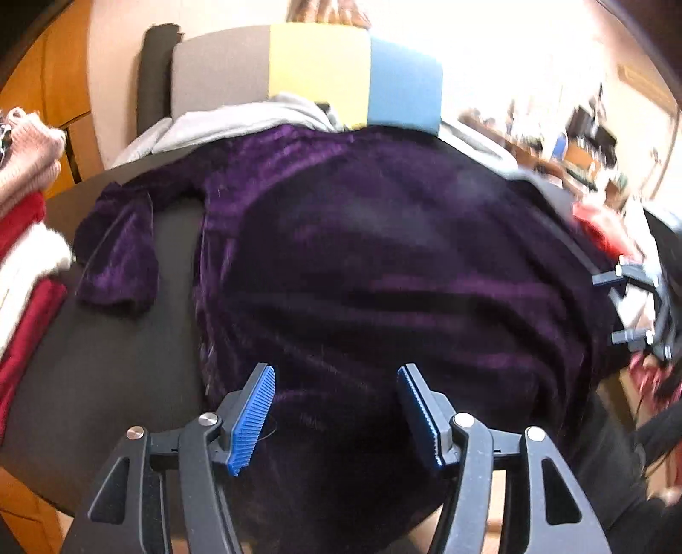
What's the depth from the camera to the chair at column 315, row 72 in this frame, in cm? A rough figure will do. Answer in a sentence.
The distance from the camera to the chair at column 315, row 72 is 70 centimetres.

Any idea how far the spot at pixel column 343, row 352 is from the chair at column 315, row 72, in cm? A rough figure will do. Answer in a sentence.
distance from the spot at pixel column 343, row 352 to the chair at column 315, row 72 is roughly 101 centimetres

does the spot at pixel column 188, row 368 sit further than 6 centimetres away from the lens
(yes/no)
yes

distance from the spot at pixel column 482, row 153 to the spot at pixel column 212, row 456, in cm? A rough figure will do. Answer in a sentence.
The estimated distance from the spot at pixel column 212, row 456 to the spot at pixel column 482, row 153 is 113 centimetres.

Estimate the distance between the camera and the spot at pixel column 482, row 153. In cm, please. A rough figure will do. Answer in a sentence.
From the lens, the spot at pixel column 482, row 153 is about 80 centimetres away.

